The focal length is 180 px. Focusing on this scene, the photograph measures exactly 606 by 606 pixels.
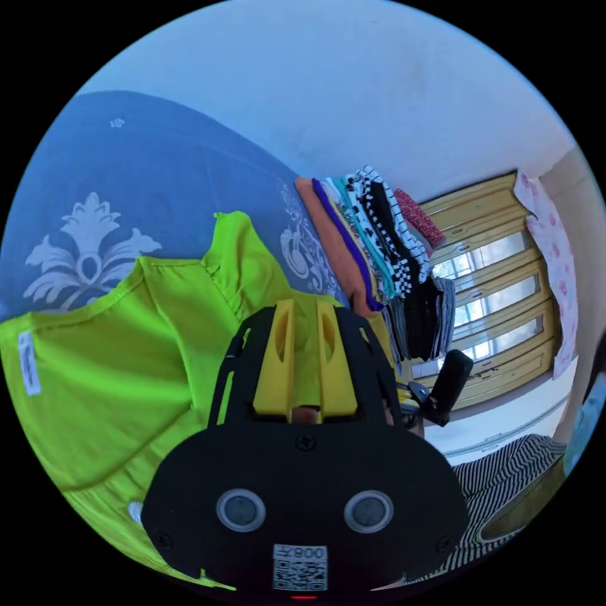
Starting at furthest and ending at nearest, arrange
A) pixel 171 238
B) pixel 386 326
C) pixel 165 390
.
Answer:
1. pixel 386 326
2. pixel 171 238
3. pixel 165 390

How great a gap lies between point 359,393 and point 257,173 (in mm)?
534

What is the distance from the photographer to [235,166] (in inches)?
12.68

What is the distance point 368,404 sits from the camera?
0.063 metres

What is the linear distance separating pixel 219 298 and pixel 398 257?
0.525 m

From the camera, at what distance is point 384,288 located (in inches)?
21.63

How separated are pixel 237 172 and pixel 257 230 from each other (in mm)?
180

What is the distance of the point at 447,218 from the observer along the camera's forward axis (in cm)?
121.5

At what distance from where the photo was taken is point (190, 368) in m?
0.134

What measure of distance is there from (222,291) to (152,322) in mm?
85

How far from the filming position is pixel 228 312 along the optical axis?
0.191 meters

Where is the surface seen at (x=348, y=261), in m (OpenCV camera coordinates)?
(0.140, -0.159, 0.558)

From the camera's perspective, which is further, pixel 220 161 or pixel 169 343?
pixel 220 161

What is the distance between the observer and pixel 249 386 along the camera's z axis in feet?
0.227

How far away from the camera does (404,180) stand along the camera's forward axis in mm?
896

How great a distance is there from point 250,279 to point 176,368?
0.423 feet

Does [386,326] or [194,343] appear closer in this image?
[194,343]

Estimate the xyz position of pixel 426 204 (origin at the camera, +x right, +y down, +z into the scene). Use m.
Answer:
(1.156, -1.008, 1.286)

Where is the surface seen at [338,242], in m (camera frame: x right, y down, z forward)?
(0.108, -0.222, 0.555)

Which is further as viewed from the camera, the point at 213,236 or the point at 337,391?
the point at 213,236

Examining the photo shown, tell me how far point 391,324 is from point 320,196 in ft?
2.843

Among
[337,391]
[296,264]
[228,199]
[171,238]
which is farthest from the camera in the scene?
[296,264]

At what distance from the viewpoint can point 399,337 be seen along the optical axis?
1.046 meters
